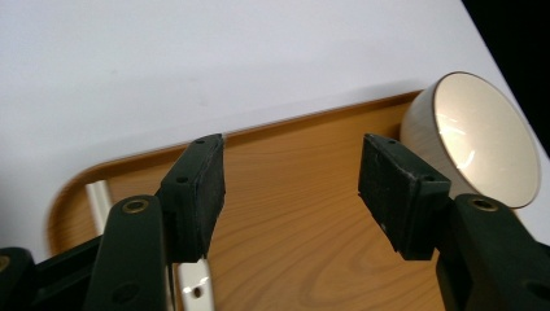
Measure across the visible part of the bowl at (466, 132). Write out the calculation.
Physical span ≈ 11.7 cm
Opposite edges: (425, 88), (530, 203)
Span in pixels = √((530 - 425)² + (203 - 88)²) = 156 px
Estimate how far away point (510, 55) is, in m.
0.416
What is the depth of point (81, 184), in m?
0.158
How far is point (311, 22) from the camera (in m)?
0.276
